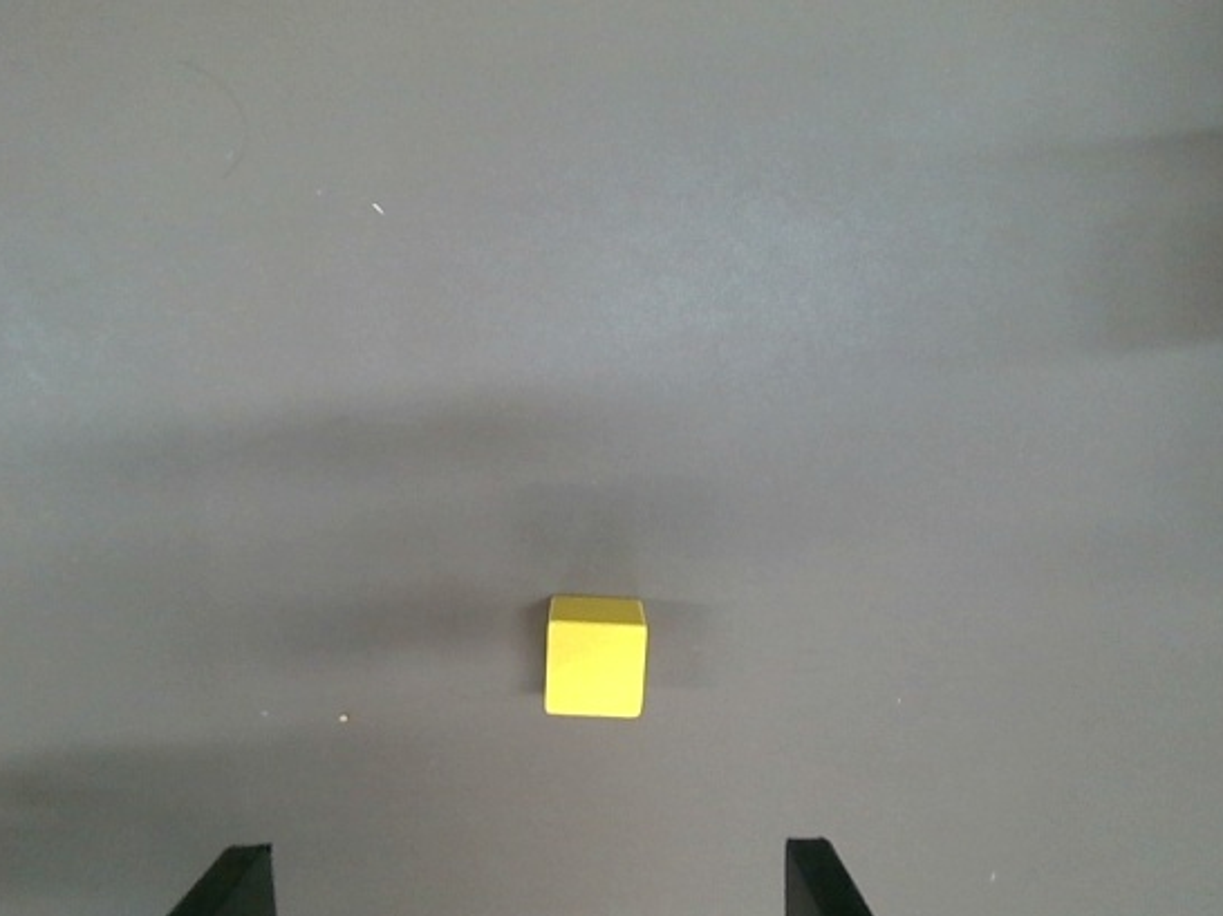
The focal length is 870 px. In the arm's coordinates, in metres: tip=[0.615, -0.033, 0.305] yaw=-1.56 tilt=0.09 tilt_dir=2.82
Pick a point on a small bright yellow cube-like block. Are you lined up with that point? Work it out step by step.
Small bright yellow cube-like block: at (594, 632)
Spot straight below the gripper: (577, 540)
Gap right in the picture ≈ 0.010 m
Gap up in the picture ≈ -0.038 m
Picture right, in the arm's axes = (cos(yaw), sin(yaw)) = (cos(-1.56), sin(-1.56)) = (0.011, -1.000)
Picture up, in the arm's axes = (-sin(yaw), cos(yaw)) = (1.000, 0.011)
Move = gap right × picture right + gap up × picture up = 0.010 × (0.011, -1.000) + (-0.038) × (1.000, 0.011) = (-0.038, -0.010) m
Goal = tip + move = (0.615, -0.033) + (-0.038, -0.010) = (0.577, -0.043) m
Length of the move = √((-0.038)² + (-0.010)²) = 0.039 m
Lined up (within 0.02 m)? 0.039 ≥ 0.02, so no
